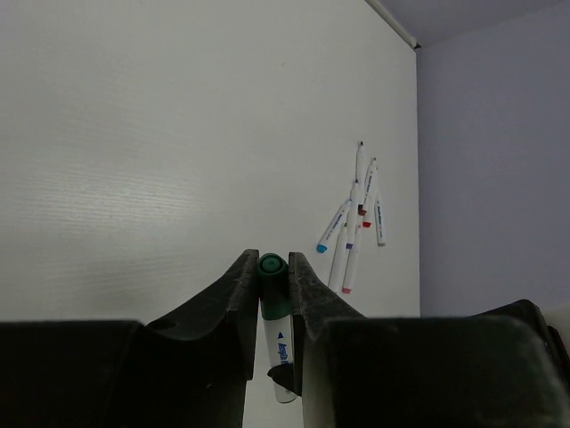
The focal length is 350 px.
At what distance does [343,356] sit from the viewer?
0.03 meters

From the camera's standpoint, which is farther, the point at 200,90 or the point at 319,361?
the point at 200,90

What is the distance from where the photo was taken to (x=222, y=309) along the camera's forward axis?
0.277ft

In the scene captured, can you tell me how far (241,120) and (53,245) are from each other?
0.707 ft

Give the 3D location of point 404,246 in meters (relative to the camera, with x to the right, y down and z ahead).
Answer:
(0.236, 0.055, 0.701)

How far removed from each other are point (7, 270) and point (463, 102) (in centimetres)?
82.7

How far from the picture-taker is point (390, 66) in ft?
2.20

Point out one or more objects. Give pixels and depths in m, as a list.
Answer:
- green cap (272,290): 0.135 m

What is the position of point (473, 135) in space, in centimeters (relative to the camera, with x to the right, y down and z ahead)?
(39.8, -18.0, 74.0)

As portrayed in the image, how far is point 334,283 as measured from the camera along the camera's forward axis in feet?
1.63

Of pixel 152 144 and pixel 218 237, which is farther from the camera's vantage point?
pixel 218 237

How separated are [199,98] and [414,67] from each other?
2.011 ft

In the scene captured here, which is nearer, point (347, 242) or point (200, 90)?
point (200, 90)

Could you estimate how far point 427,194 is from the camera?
79.9 centimetres

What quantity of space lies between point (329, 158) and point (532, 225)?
0.46 m

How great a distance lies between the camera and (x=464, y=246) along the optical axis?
2.446ft

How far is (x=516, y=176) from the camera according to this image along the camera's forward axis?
688 millimetres

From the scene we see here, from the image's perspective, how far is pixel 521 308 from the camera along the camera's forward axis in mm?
160
